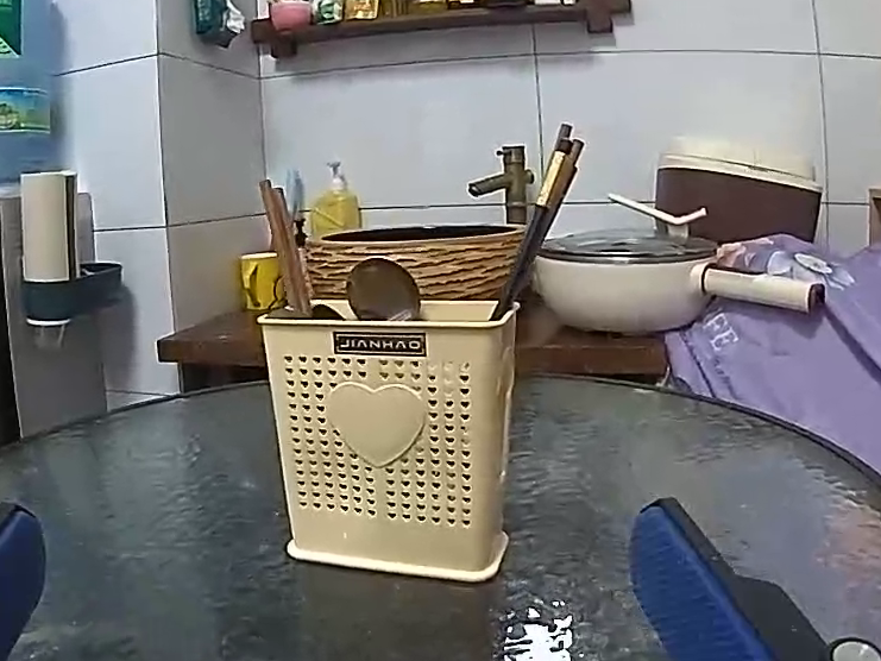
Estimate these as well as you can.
### Could a parallel gripper set to 5 centimeters close around the basket located at [391, 419]?
a: Yes
b: No
b: No

### What's the range from the camera to the chopstick located at [562, 167]?
a: 22.0 centimeters
b: 39.9 centimeters
b: 39.9 centimeters

